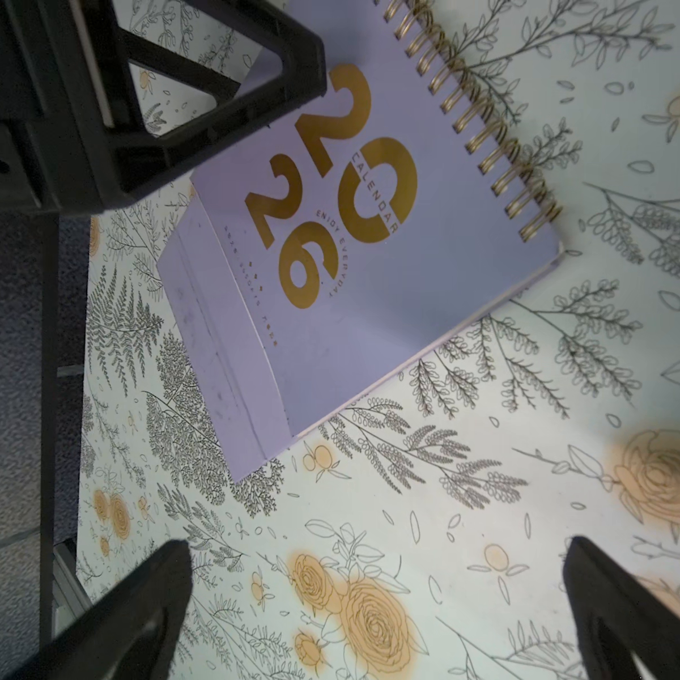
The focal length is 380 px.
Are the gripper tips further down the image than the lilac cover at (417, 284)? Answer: Yes.
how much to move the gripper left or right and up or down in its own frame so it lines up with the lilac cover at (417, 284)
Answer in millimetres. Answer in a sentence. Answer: To line the gripper up with the lilac cover at (417, 284) in its own frame, it should move 17 millimeters to the right and 39 millimeters up.
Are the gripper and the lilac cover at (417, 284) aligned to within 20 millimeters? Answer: no
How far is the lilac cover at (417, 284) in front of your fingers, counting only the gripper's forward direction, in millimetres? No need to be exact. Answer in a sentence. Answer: Depth-wise, along the approach, the lilac cover at (417, 284) lies in front of the fingers by 84 millimeters.
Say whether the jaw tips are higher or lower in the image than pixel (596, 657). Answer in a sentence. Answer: The jaw tips are higher in the image.
